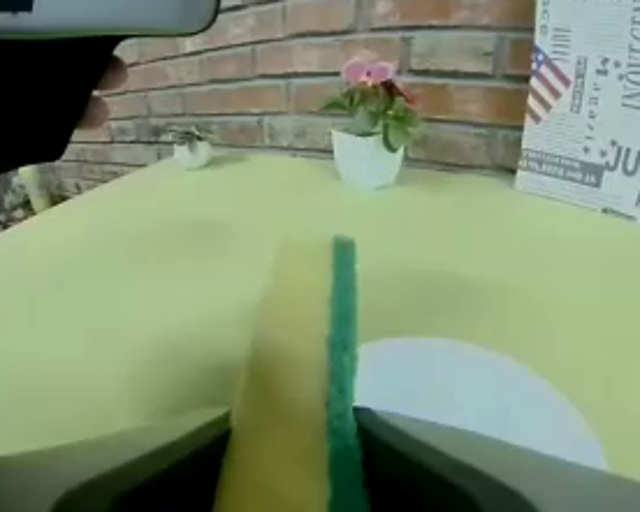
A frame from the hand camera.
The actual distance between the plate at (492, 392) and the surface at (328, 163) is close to 0.425 m.
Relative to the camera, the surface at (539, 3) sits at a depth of 0.286 m.
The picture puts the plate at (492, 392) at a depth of 0.160 m.
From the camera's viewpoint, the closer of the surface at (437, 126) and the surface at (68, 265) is the surface at (68, 265).
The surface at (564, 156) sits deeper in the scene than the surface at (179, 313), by 0.098 m.
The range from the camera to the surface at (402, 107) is 0.352 m.
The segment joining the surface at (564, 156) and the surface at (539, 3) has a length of 0.169 m.
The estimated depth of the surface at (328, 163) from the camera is 0.522 m.
